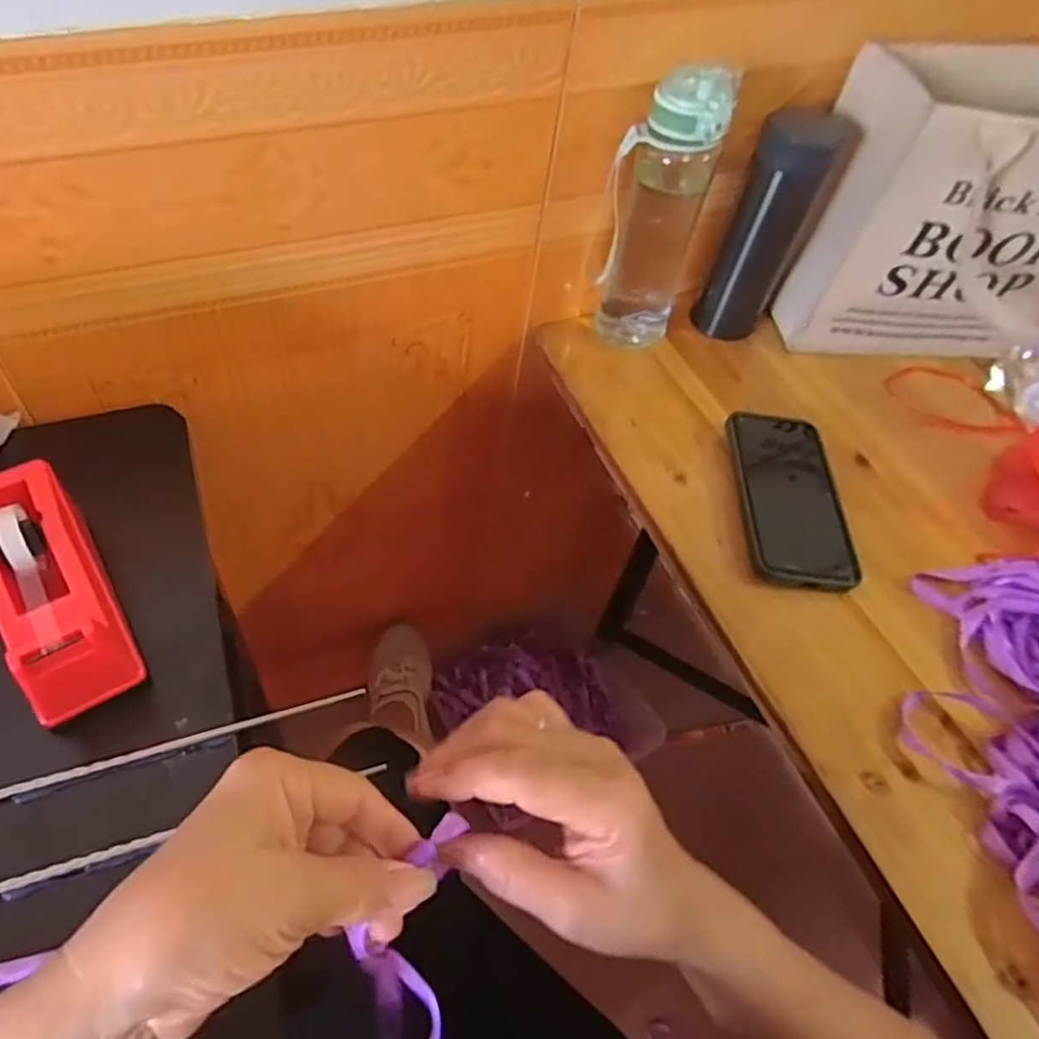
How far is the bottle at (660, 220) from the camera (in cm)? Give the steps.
Endpoints: (698, 63), (613, 342)
True size ≈ 25.5 cm
Size in the image = √((698 - 613)² + (342 - 63)²) = 292 px
Focal length ≈ 680 px
Depth = focal length × true size / size in the image = 680 × 25.5 / 292 = 59.4 cm
